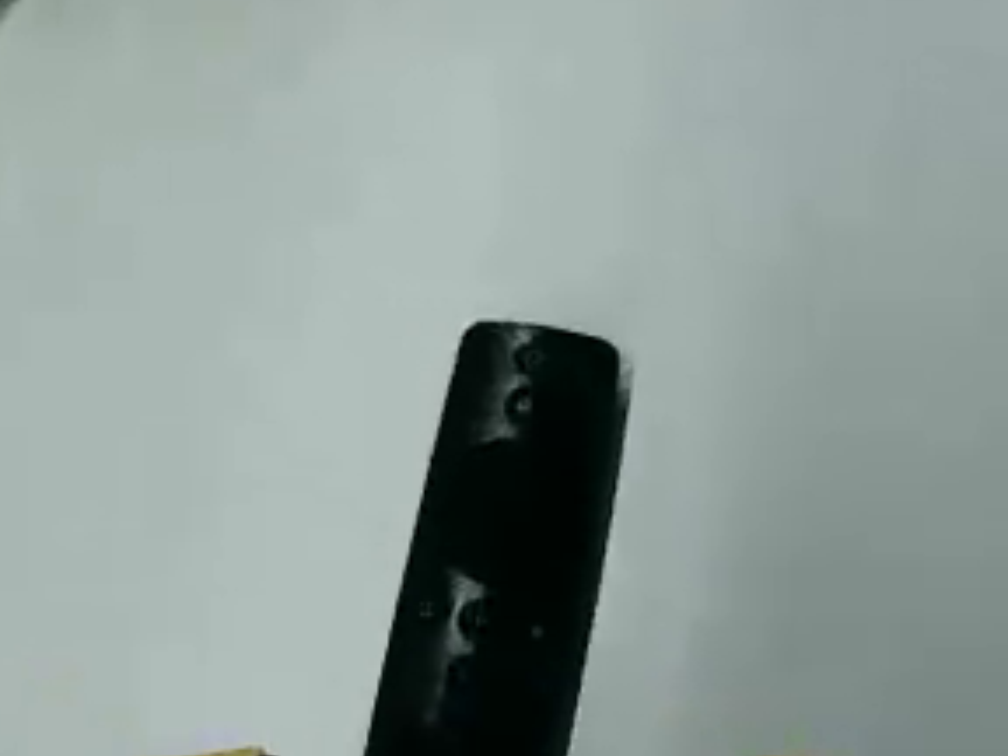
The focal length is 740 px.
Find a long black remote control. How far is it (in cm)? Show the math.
Pixel: (484, 645)
Edges: (390, 642), (579, 683)
Size in the image = √((579 − 390)² + (683 − 642)²) = 193 px
Physical size ≈ 4.1 cm
Depth = focal length × physical size ÷ size in the image = 740 × 4.1 ÷ 193 = 15.7 cm
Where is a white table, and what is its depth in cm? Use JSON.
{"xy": [897, 197], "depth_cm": 19.3}
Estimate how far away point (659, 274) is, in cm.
18.7
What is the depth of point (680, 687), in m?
0.15
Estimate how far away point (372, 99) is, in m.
0.22
